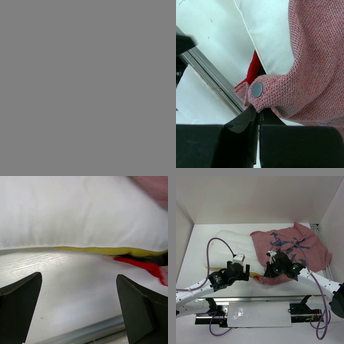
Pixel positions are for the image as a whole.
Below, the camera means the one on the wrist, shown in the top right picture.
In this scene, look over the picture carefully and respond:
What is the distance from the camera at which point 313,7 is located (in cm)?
10.6

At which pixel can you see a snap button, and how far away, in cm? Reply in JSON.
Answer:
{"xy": [257, 89], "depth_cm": 10.9}

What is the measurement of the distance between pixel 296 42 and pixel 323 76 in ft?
0.112

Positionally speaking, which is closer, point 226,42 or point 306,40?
point 306,40

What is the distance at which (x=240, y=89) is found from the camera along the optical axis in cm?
16.3

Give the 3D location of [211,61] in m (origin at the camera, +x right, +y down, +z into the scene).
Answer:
(-0.122, -0.056, 0.349)

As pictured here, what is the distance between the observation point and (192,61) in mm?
379

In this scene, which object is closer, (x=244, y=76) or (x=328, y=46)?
(x=328, y=46)

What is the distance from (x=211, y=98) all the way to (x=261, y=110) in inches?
10.82

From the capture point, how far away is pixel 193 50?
37.7cm

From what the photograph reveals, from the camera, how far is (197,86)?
366mm

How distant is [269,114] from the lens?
0.094m

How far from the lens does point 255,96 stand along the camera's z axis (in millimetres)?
108

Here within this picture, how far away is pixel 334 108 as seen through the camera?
113 millimetres

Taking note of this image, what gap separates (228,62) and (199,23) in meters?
0.137

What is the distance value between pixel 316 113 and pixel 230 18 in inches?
10.95

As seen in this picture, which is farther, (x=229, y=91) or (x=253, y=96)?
(x=229, y=91)

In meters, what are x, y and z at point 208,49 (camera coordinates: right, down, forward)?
(-0.128, -0.087, 0.348)
